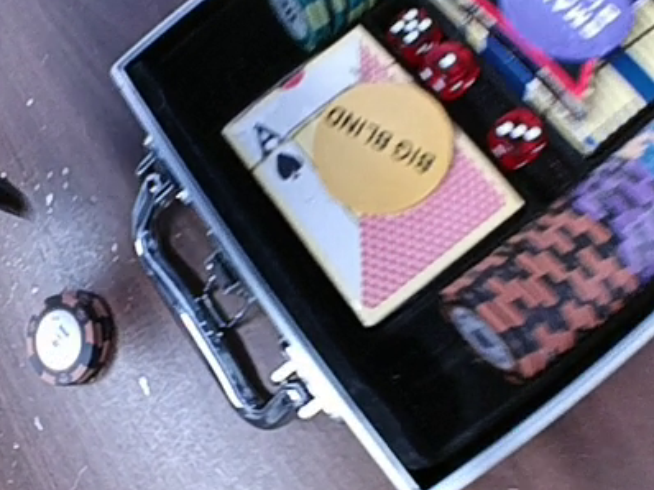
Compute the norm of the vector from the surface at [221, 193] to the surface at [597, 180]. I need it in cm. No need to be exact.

12 centimetres

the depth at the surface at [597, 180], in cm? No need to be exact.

16 centimetres

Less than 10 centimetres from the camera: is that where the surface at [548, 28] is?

No

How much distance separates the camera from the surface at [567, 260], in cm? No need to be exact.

15 centimetres

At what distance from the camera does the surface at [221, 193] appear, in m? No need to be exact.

0.19 metres

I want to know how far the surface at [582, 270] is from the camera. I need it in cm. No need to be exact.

15 centimetres

